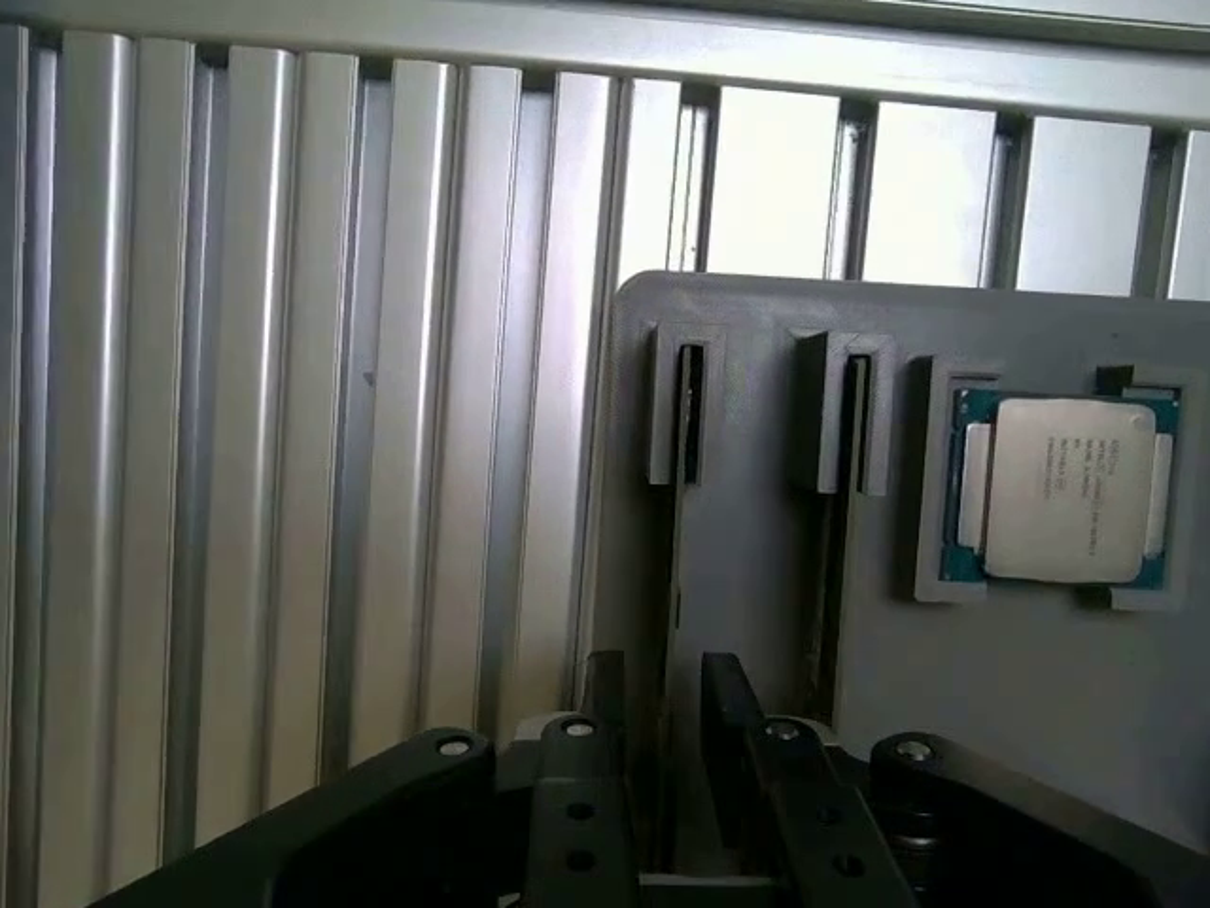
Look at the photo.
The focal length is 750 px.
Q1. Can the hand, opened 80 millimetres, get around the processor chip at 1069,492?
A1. yes

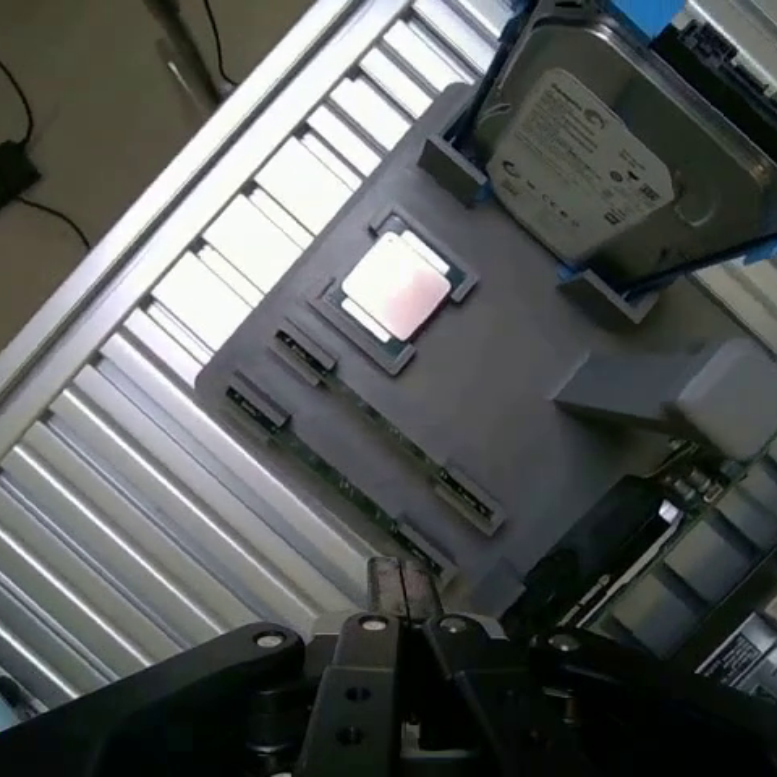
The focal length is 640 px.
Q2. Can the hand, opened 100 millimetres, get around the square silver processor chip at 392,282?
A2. yes

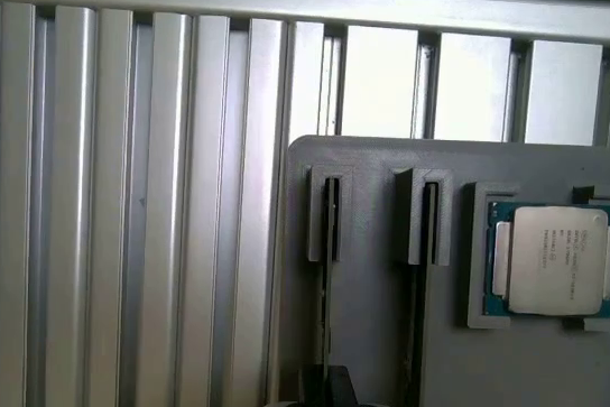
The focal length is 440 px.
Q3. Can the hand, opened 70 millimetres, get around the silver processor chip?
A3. yes

